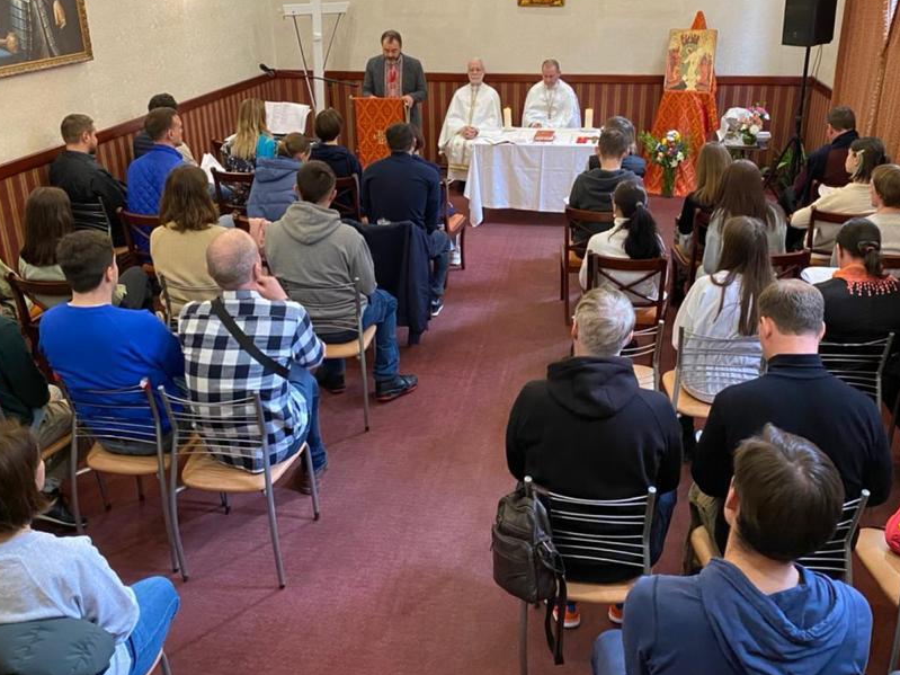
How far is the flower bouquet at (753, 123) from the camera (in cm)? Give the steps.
Edges: (754, 105), (754, 146)
True size ≈ 35.8 cm
Apparent size = 146 - 105 = 41 px
Focal length ≈ 840 px
Depth = focal length × true size / apparent size = 840 × 35.8 / 41 = 733.5 cm
